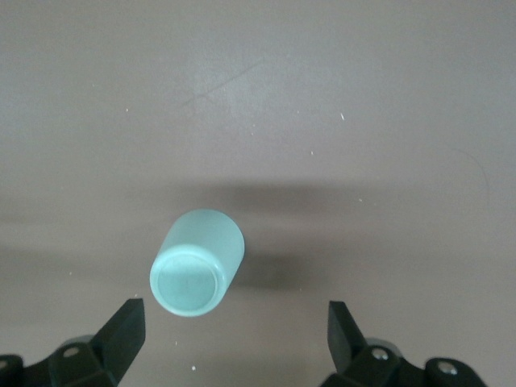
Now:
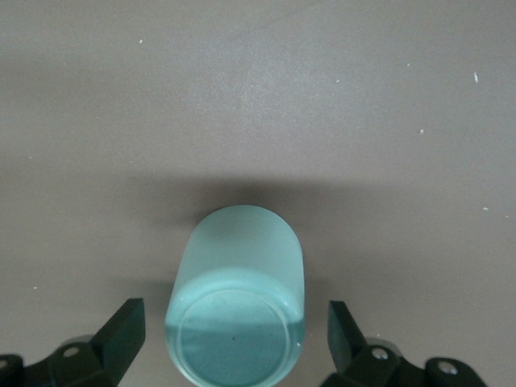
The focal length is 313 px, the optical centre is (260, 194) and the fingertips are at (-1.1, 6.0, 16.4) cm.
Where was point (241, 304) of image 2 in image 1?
[189, 263]
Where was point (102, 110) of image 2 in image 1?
[100, 151]
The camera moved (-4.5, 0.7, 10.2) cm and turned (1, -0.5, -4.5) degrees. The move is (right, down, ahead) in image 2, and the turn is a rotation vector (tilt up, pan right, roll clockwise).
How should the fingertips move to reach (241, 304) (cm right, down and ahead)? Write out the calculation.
In image 1: (189, 263)
Lens distortion: small
Without the rotation = (189, 263) rotated by (-1, 0.5, 4.5) degrees = (186, 263)
Parallax in x = 186 - 241 = -55 px
Pixels from centre = 186 - 260 = -74 px
Depth = (focal length * move right - pixels from centre * move ahead) / parallax = (313 * (-4.5) - (-74) * 10.2) / (-55) = (-1408.5 - (-754.8)) / (-55) = -653.7 / (-55) = 11.9 cm
Right of the camera = (x - centre x) * depth / focal length = (241 - 260) * 11.9 / 313 = -0.7 cm
Down from the camera = (y - centre y) * depth / focal length = (304 - 194) * 11.9 / 313 = 4.2 cm
From the fingertips = (right, down, depth) - fingertips = (-0.7, 4.2, 11.9) - (-1.1, 6.0, 16.4) = (0.4, -1.8, -4.5) cm
Between the fingers? no
